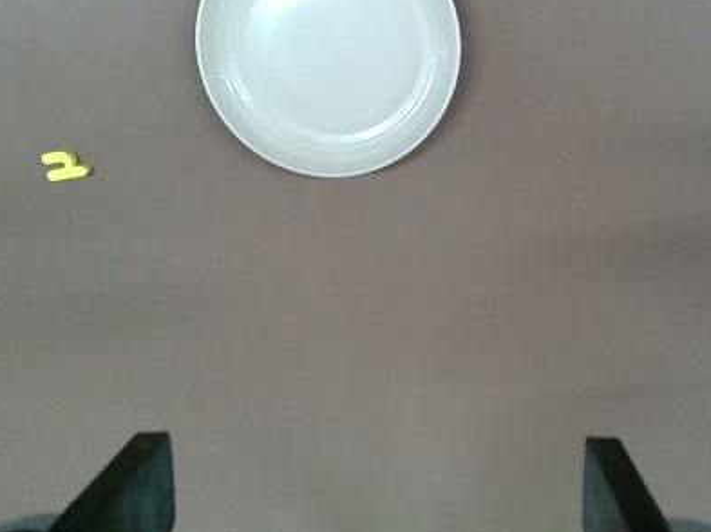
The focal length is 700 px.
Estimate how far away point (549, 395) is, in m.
0.633
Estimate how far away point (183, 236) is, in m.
0.596
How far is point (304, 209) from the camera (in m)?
0.588
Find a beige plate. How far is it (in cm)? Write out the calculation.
Location: (328, 42)
Opposite edges: (196, 43), (462, 43)
Size in pixels = 462 - 196 = 266 px
Real size ≈ 20.1 cm
Distance = focal length * real size / size in pixels = 700 * 20.1 / 266 = 52.9 cm
